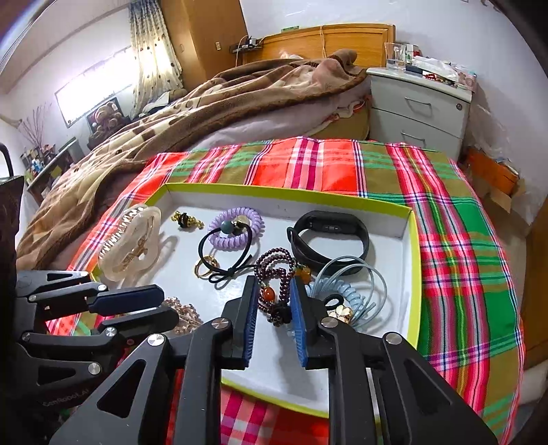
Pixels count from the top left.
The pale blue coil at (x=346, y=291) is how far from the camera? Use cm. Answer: I'd estimate 13.3 centimeters.
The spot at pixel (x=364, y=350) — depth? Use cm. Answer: The camera is 6.4 centimeters from the spot at pixel (x=364, y=350).
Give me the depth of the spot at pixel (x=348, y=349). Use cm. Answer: It's about 6.2 centimeters away.
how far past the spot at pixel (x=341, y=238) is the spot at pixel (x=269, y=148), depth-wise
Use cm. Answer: 13.0 centimeters, approximately.
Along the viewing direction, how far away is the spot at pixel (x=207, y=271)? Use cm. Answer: Its depth is about 17.5 centimeters.
